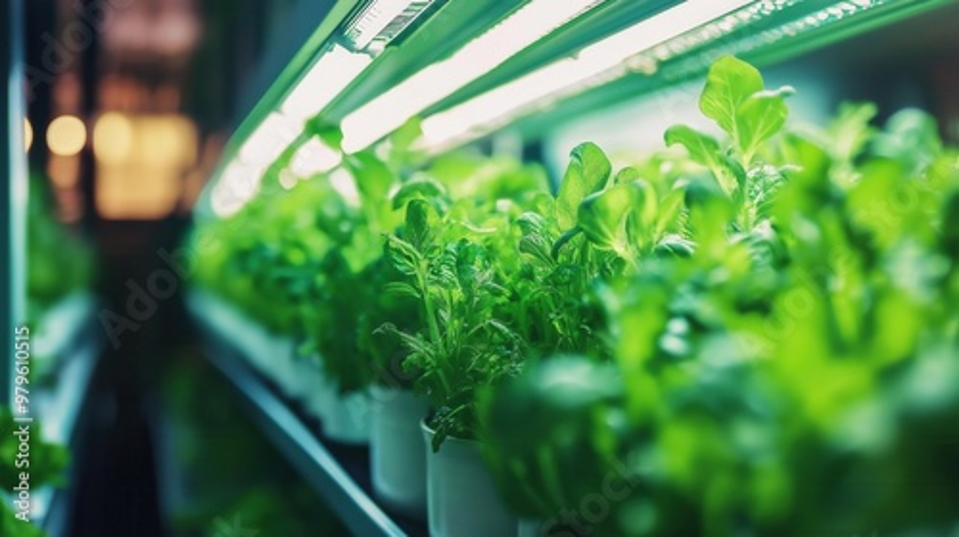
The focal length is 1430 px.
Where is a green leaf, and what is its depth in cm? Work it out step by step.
Location: (582, 181)
Edges: (561, 227), (597, 146)
Span in pixels = √((597 − 561)² + (227 − 146)²) = 89 px
Real span ≈ 4.8 cm
Distance from the camera = focal length × real span / span in pixels = 1430 × 4.8 / 89 = 77.1 cm
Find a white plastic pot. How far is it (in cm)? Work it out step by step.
Location: (397, 449)
Edges: (392, 388), (407, 514)
Span in pixels = √((407 − 392)² + (514 − 388)²) = 127 px
Real span ≈ 8.4 cm
Distance from the camera = focal length × real span / span in pixels = 1430 × 8.4 / 127 = 94.6 cm
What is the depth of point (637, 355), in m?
0.618
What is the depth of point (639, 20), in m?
0.915
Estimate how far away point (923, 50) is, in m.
1.333
